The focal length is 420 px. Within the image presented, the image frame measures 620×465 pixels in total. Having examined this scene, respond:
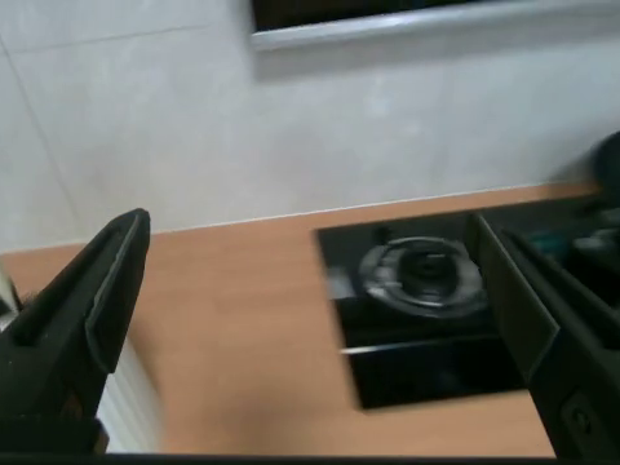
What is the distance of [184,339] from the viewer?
0.643 meters

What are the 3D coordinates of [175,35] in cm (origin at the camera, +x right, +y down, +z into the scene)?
(-23.2, -33.9, 70.5)

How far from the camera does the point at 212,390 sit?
0.563 m

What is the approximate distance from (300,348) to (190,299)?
0.224 meters

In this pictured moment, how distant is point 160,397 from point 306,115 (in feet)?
1.832

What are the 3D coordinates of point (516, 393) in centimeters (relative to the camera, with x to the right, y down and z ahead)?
(25.5, 20.0, 54.4)

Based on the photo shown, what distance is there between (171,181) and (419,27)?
1.781ft

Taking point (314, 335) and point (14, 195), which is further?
point (14, 195)

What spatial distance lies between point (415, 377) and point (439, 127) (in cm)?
52.8

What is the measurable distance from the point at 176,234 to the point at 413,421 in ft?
1.961

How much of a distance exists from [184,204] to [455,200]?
1.952ft

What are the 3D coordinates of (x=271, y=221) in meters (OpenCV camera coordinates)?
(-0.084, -0.024, 0.910)

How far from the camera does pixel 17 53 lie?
68.6 centimetres

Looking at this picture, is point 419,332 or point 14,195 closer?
point 419,332

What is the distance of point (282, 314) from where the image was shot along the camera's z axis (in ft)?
2.219

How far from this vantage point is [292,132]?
83.9 centimetres

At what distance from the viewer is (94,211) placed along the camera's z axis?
881 millimetres

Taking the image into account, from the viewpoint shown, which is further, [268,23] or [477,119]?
[477,119]

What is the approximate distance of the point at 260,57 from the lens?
746 mm

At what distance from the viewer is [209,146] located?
2.727ft

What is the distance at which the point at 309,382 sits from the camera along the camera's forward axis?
567 mm
